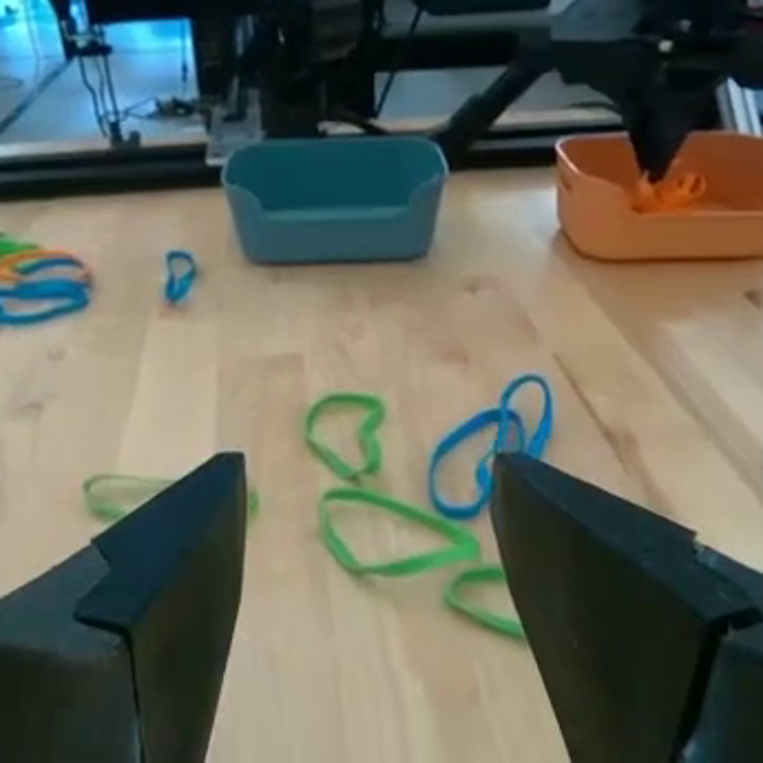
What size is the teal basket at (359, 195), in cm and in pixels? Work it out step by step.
True span ≈ 14.3 cm
Opposite edges: (229, 203), (441, 197)
Span in the image = √((441 - 229)² + (203 - 197)²) = 212 px
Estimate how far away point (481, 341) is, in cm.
41.7
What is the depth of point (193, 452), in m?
0.348
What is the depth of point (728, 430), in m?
0.344
